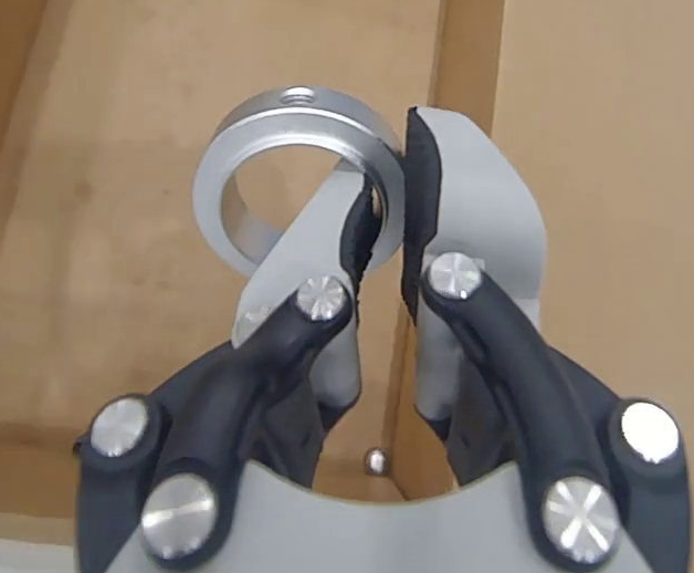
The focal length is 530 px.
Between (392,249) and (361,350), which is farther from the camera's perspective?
(361,350)

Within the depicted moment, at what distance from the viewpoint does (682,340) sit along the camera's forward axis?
0.942ft

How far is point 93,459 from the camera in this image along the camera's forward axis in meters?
0.077

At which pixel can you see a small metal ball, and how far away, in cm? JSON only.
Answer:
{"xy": [375, 459], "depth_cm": 27.3}

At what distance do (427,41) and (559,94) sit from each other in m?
0.085

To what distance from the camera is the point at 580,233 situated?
23.5 centimetres

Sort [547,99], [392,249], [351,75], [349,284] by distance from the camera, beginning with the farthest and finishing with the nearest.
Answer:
1. [351,75]
2. [547,99]
3. [392,249]
4. [349,284]

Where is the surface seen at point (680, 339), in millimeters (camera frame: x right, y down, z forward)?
(182, 30, 286)

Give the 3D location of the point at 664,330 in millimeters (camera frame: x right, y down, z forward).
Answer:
(169, 25, 278)

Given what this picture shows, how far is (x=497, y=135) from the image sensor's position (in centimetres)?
21.3

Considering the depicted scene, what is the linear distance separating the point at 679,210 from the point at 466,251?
0.254 m

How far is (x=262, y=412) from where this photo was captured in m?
0.079

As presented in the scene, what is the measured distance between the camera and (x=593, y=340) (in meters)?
0.247

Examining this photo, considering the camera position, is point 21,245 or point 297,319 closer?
point 297,319

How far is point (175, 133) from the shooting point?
0.251m

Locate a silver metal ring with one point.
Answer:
[304, 114]

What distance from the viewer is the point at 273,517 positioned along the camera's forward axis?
0.068 metres

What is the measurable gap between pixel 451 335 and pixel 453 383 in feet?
0.037

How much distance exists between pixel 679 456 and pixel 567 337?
17.6 centimetres
